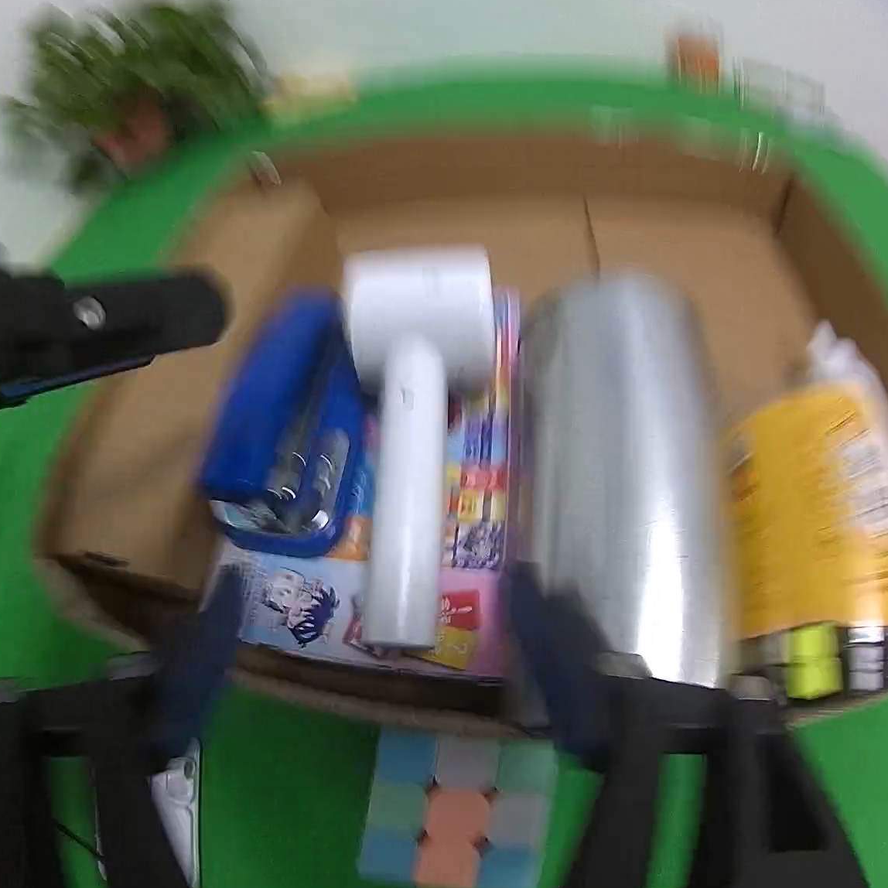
**Please tell me how long the blue stapler is. In m, please. Roughly is fine.**
About 0.13 m

**Measure the width of the blue stapler from the image. In m, please. Roughly is fine.**
About 0.07 m

**Need depth of the pastel cube puzzle from the camera. In m, please. Roughly is fine.**
About 0.17 m

**Identify whichever of the blue stapler and the cardboard box at pixel column 736, row 230 lies farther from the camera.**
The cardboard box

